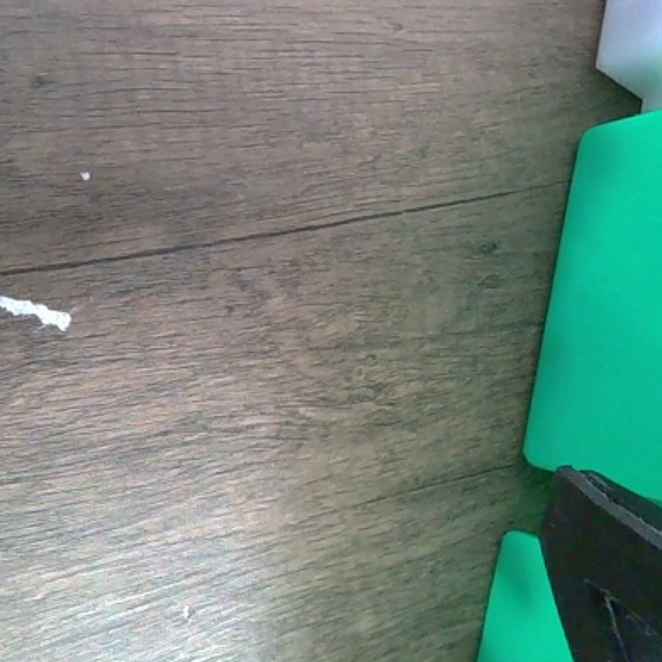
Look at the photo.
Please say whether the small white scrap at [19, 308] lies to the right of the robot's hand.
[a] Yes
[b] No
b
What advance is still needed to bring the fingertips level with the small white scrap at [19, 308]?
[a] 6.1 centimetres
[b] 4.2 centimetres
b
